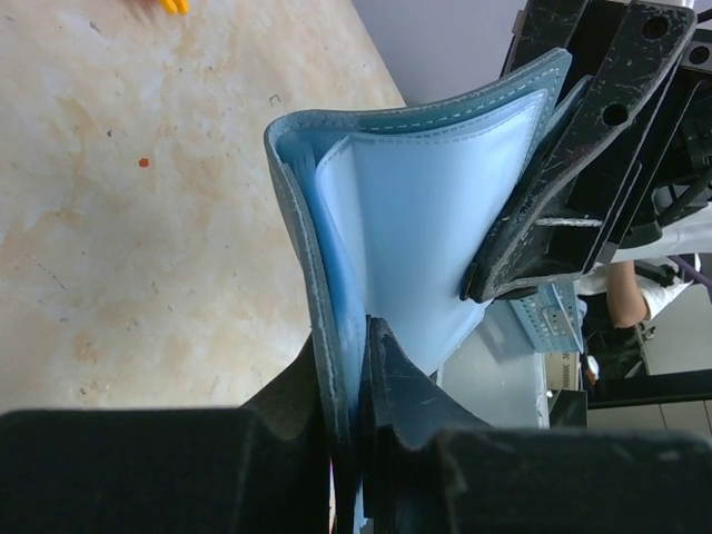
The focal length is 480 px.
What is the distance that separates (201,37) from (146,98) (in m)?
0.082

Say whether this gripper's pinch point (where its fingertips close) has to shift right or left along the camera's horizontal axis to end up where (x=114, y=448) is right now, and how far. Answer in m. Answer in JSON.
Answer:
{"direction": "left", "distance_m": 0.016}

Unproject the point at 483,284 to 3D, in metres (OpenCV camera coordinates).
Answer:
(0.038, 0.005, 0.146)

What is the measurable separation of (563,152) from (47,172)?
0.705 feet

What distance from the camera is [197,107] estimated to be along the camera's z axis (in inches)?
12.07

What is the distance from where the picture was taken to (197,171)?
29.4 cm

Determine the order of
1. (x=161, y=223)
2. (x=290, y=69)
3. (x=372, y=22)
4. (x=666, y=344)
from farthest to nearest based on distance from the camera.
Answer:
(x=666, y=344), (x=372, y=22), (x=290, y=69), (x=161, y=223)

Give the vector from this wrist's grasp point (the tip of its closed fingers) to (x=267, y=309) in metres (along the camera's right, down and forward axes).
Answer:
(-0.059, 0.009, 0.171)

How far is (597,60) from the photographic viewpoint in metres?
0.177

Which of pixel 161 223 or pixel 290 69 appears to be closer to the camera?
pixel 161 223

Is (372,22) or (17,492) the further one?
(372,22)

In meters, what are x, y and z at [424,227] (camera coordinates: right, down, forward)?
(0.019, -0.011, 0.132)

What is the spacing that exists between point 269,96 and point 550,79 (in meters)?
0.296

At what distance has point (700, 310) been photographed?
471.1 centimetres

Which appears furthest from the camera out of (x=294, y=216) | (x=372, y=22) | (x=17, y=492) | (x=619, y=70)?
(x=372, y=22)

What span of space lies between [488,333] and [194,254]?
54.2 centimetres

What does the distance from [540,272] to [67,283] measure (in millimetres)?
199

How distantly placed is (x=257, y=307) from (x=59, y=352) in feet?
0.416

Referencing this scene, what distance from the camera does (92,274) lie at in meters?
0.221

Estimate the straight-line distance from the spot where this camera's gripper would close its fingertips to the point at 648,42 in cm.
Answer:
14.0

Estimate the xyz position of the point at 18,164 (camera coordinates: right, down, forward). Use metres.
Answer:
(-0.145, -0.044, 0.204)

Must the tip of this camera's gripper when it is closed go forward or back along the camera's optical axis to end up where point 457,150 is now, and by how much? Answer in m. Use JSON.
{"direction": "back", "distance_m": 0.030}

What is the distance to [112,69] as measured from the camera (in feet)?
0.843

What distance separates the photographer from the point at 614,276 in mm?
1377

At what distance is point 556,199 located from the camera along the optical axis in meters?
0.173

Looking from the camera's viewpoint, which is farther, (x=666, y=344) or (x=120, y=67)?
(x=666, y=344)

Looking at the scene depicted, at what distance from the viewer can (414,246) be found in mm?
135
